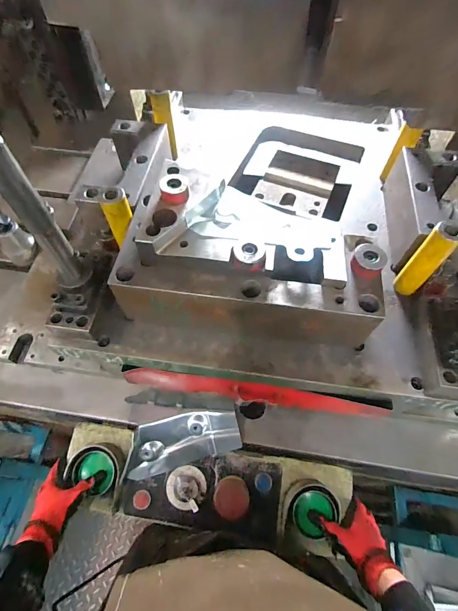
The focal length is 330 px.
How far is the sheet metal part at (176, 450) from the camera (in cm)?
56.7
